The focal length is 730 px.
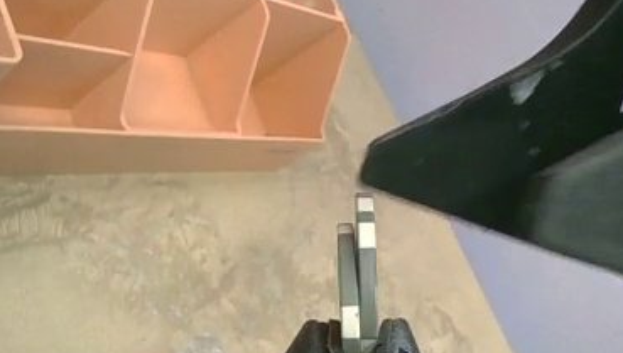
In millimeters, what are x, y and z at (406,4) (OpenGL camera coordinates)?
(91, 162, -689)

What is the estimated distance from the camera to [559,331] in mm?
646

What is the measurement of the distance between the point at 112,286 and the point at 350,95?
32.8 cm

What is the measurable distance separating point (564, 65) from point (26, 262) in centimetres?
24.0

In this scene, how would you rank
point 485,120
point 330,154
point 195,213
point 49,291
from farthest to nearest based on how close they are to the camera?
point 330,154 → point 195,213 → point 49,291 → point 485,120

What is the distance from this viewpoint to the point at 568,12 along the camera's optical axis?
0.610 m

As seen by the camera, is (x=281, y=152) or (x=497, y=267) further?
(x=497, y=267)

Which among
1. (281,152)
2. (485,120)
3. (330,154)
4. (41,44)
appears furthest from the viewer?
(330,154)

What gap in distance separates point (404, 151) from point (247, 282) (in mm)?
249

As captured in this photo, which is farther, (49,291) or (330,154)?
(330,154)

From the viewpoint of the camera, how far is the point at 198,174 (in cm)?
43.5

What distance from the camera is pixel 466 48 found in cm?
66.0

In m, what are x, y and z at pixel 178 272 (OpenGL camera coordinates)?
(-0.068, -0.051, -0.387)

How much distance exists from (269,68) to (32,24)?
0.172 metres

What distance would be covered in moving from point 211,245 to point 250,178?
7.0 centimetres

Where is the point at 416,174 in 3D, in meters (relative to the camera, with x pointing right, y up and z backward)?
(0.028, 0.000, -0.193)

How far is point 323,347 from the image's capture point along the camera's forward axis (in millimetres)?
123

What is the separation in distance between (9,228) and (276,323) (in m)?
0.159

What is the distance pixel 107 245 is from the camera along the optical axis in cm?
36.2

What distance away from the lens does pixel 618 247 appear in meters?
0.119

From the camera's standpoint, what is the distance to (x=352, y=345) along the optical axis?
122mm

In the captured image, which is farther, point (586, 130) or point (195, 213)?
point (195, 213)

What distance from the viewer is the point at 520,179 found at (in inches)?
7.95
